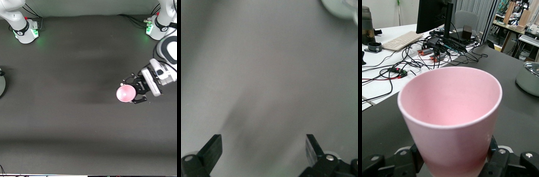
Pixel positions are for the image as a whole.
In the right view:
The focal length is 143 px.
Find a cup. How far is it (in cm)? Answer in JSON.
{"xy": [450, 110], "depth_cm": 14.7}
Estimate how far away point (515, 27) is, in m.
2.564
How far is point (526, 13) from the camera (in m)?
2.404
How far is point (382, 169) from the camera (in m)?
0.102
